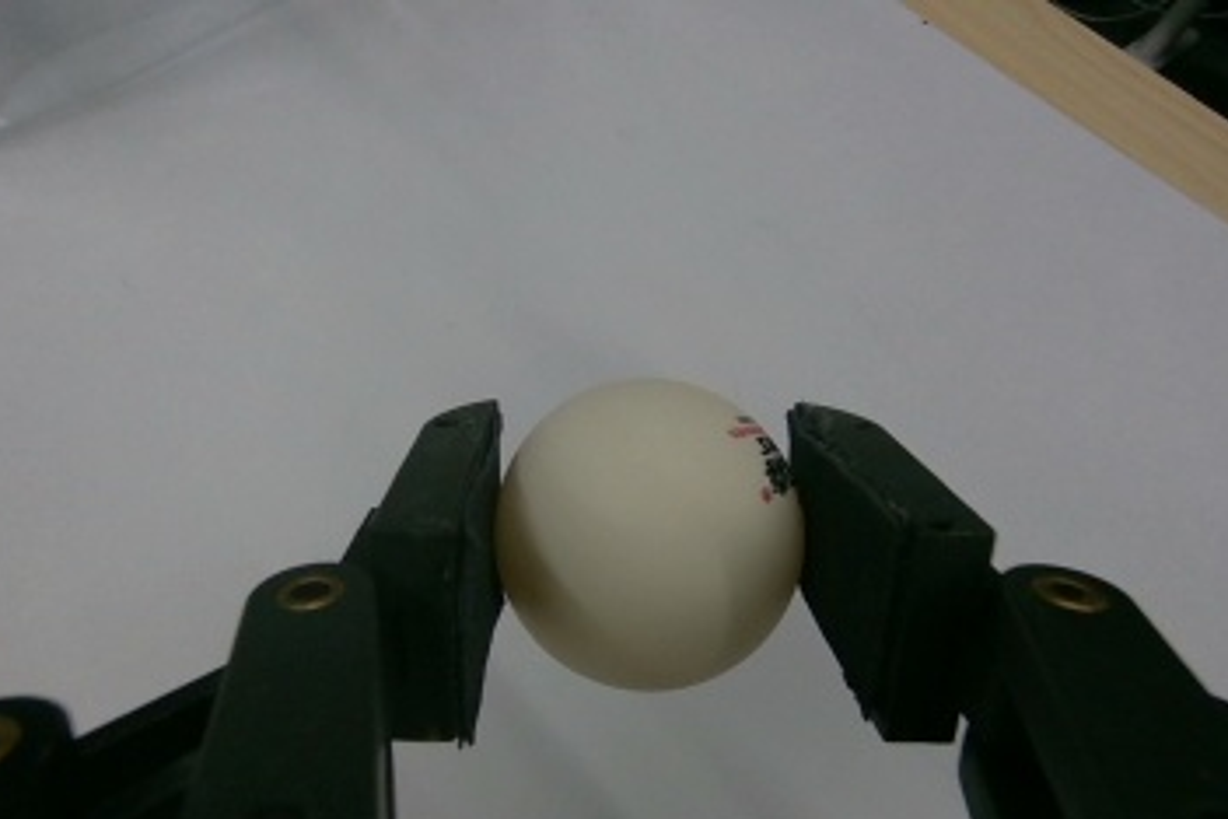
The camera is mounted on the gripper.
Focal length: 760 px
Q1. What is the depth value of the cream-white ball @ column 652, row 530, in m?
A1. 0.085 meters

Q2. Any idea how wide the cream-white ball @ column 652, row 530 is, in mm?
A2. 34 millimeters

